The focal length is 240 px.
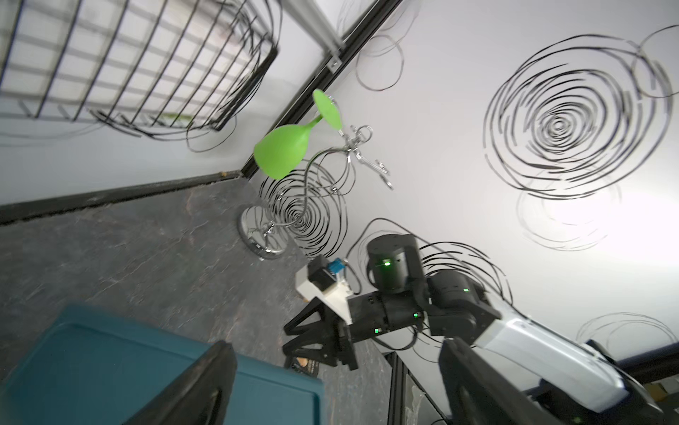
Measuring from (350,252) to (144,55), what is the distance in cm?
61.2

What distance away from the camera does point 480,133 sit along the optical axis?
0.568m

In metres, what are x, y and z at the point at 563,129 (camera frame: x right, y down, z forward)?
(0.495, -0.176, 0.519)

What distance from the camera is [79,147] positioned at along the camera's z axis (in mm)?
335

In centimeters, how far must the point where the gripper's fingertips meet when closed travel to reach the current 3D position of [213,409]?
4.6

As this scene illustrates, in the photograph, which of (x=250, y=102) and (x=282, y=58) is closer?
(x=282, y=58)

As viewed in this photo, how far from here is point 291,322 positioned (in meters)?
0.368

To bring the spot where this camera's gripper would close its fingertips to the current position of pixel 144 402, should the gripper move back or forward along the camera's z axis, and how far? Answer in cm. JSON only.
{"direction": "forward", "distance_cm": 4.1}

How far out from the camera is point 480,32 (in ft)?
1.725

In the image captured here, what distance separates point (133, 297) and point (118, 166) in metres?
0.213

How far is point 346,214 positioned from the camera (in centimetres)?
72.6

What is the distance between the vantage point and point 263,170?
47.8 centimetres

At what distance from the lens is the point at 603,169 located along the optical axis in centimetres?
51.4

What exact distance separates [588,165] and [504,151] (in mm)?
165

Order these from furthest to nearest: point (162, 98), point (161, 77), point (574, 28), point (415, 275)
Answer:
1. point (574, 28)
2. point (162, 98)
3. point (161, 77)
4. point (415, 275)

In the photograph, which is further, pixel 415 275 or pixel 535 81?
pixel 535 81

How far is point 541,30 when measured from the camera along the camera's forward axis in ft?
1.624

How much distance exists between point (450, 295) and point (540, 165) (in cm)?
44.9

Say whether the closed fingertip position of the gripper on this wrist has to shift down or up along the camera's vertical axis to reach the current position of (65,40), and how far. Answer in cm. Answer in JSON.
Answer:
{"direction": "up", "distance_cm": 22.0}

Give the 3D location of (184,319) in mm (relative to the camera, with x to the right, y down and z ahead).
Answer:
(-246, 156, 380)

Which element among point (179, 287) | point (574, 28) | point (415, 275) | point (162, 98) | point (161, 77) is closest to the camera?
point (415, 275)

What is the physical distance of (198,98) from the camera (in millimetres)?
427

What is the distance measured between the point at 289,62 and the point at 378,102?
0.238 metres

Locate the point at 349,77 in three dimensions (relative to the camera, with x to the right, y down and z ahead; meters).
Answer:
(0.032, -0.341, 0.630)

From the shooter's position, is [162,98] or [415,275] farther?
[162,98]

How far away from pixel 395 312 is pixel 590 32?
2.131 ft

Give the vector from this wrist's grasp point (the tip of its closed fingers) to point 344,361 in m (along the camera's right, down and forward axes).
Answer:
(0.010, 0.138, 0.231)
